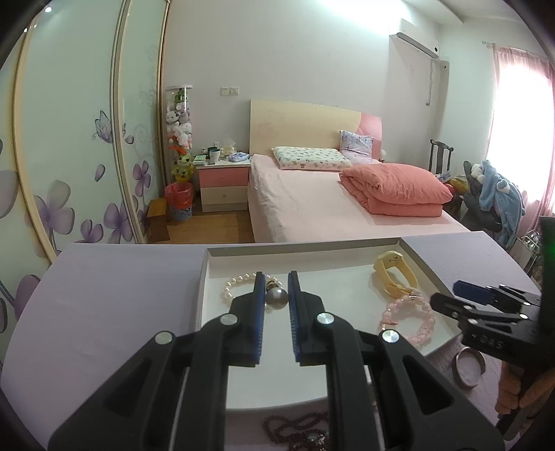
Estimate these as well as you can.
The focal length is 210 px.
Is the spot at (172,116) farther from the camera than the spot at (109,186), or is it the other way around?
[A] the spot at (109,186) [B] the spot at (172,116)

B

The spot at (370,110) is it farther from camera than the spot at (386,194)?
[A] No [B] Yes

B

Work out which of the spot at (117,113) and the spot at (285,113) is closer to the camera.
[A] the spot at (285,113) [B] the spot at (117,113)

B

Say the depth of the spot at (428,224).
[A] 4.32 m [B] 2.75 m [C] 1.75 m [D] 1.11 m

D

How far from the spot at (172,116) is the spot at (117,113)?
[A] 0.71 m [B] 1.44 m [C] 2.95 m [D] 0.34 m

A

